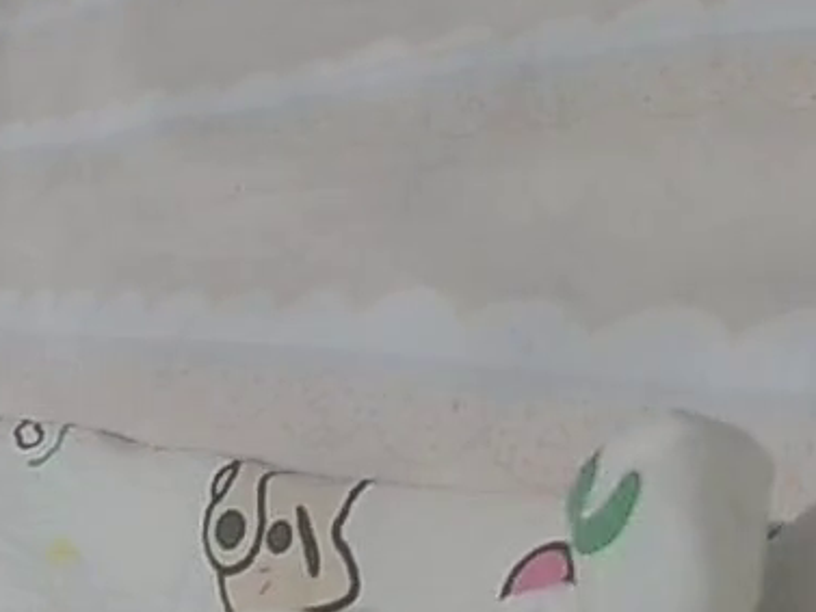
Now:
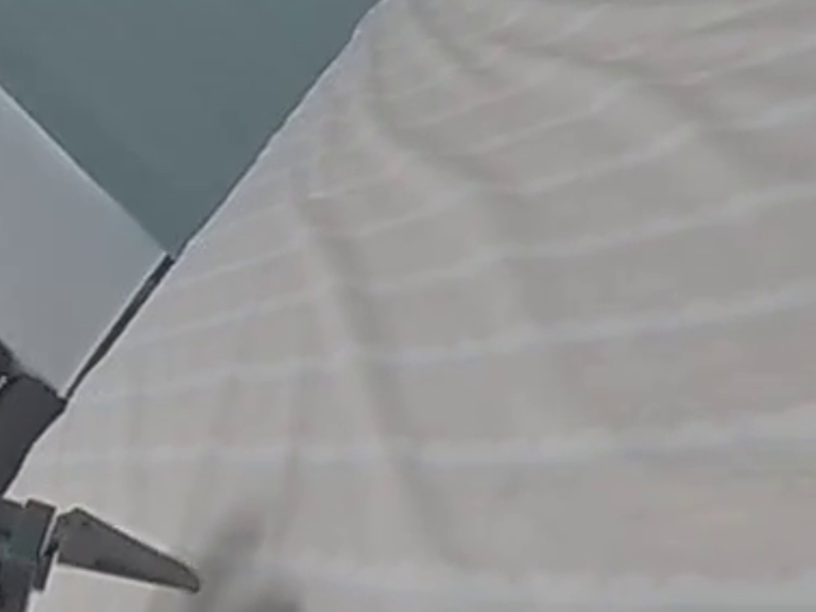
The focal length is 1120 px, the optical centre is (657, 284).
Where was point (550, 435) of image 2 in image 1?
[107, 104]
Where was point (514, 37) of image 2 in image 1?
out of view
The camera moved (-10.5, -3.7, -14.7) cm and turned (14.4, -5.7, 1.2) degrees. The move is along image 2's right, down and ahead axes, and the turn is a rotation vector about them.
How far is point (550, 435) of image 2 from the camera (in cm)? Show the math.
Same point in image 1: (107, 104)
Lens distortion: too large to triangulate
Depth by eye ≈ 53.8 cm
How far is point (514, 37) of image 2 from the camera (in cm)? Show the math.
Same point in image 1: out of view, so can't triangulate
Depth by eye ≈ 102.4 cm
